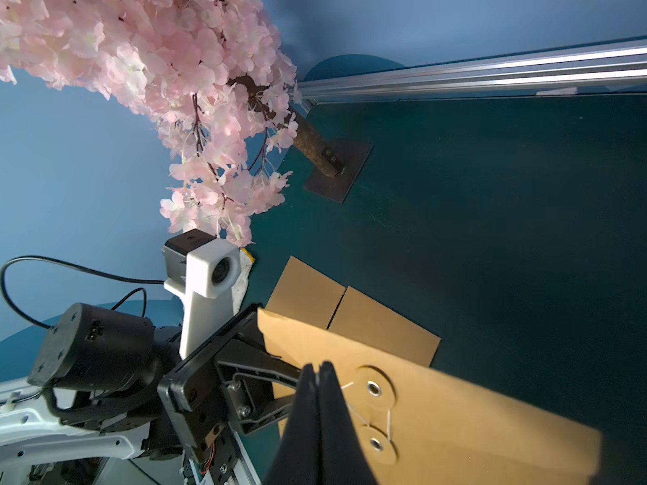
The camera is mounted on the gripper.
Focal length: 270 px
lens-to-discs at x=375, y=388 distance: 15.7 centimeters
sensor-to-point at x=589, y=100 distance: 39.0 centimeters
closest to lens, the point at x=481, y=437 or the point at x=192, y=322: The point at x=481, y=437
the point at x=113, y=469 distance from viewpoint: 73.7 centimeters
nearest to cam (the point at x=358, y=421|the point at x=524, y=333): The point at x=358, y=421
the point at x=381, y=67 distance from lens: 57.9 centimeters
